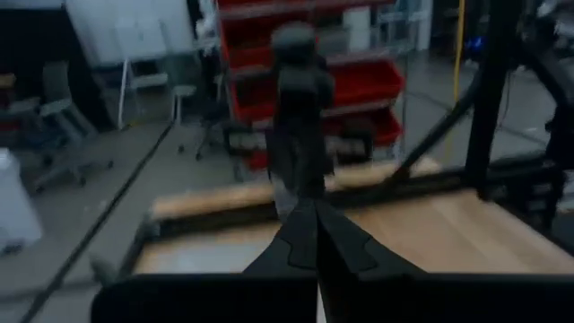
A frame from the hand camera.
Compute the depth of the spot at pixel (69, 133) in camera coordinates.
269.5 cm.
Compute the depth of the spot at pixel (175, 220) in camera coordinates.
64.2 cm.
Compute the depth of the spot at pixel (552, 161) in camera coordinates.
66.5 cm.
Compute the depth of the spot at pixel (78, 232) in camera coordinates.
206.4 cm.
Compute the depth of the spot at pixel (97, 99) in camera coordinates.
364.2 cm.
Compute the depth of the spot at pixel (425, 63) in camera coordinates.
526.5 cm.
